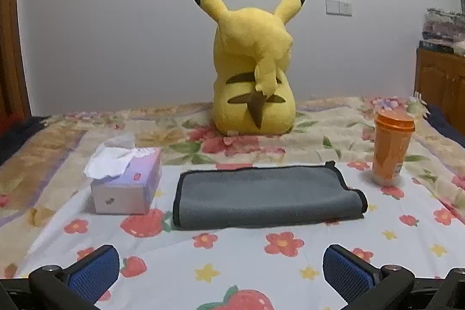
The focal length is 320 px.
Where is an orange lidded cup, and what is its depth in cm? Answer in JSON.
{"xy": [390, 148], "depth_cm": 52.3}
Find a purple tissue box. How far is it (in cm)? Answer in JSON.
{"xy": [127, 182], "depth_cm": 46.8}
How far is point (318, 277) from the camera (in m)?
0.356
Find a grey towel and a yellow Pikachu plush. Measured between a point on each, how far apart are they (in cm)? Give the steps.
Grey towel: at (262, 197), depth ≈ 49.6 cm
Yellow Pikachu plush: at (254, 67), depth ≈ 79.2 cm
Offset in the image plane ≈ 31.5 cm
Depth offset = 79.2 − 49.6 = 29.6 cm
Total distance = √(offset in the image plane² + depth offset²) = √(31.5² + 29.6²) = 43.2 cm
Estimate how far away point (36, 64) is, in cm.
165.5
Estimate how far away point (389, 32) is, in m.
1.656
